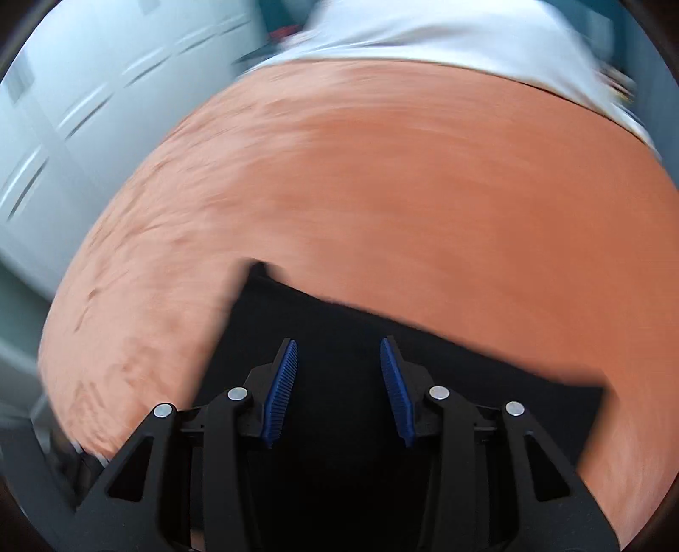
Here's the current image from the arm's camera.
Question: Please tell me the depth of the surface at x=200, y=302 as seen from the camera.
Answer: From where the picture was taken, the surface at x=200, y=302 is about 27.5cm away.

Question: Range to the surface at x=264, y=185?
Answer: The camera sees the surface at x=264, y=185 at a depth of 37.0cm.

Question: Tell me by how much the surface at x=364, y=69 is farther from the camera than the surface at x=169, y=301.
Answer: The surface at x=364, y=69 is more remote from the camera than the surface at x=169, y=301 by 36.5cm.

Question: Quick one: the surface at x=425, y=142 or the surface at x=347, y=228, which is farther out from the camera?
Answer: Depth comparison of the surface at x=347, y=228 and the surface at x=425, y=142: the farther is the surface at x=425, y=142.

